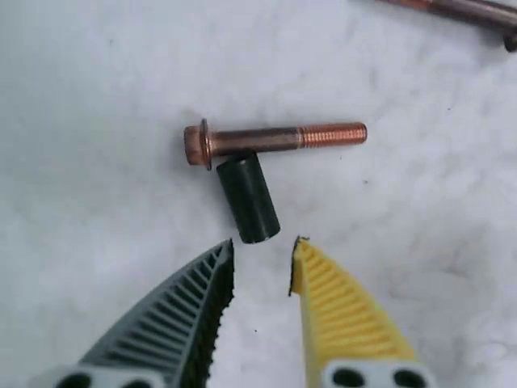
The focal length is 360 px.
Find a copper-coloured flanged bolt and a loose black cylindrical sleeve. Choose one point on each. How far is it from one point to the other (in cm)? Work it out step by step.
Copper-coloured flanged bolt: at (275, 139), depth ≈ 14.8 cm
Loose black cylindrical sleeve: at (249, 198), depth ≈ 14.8 cm
Gap in the image plane ≈ 2.6 cm
Depth gap = 14.8 - 14.8 = 0.0 cm
Total distance = √(gap in the image plane² + depth gap²) = √(2.6² + 0.0²) = 2.6 cm
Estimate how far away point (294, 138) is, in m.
0.15
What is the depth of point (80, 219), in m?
0.16
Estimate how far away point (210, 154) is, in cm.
14.6
